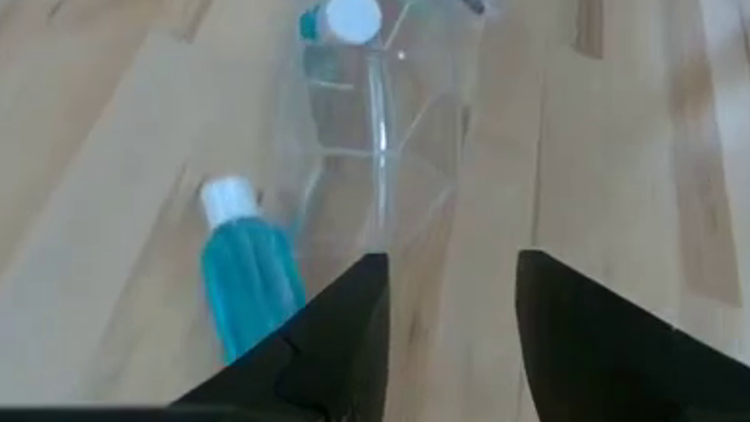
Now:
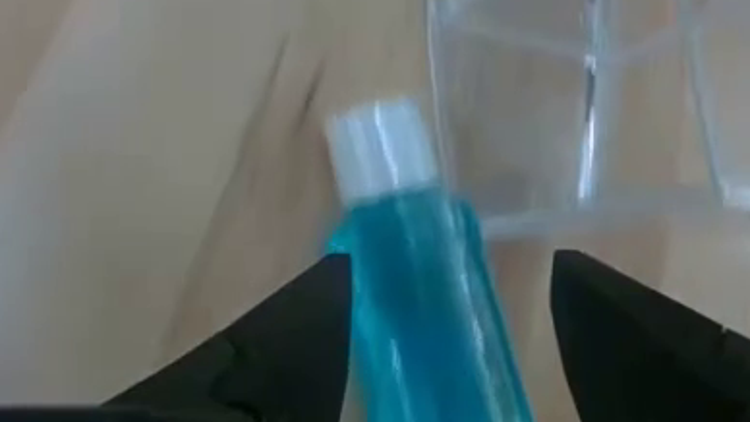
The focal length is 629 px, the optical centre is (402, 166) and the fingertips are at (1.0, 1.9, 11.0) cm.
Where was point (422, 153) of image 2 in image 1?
[249, 201]
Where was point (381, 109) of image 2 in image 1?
[228, 181]
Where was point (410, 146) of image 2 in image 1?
[242, 197]
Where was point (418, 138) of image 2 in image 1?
[247, 194]
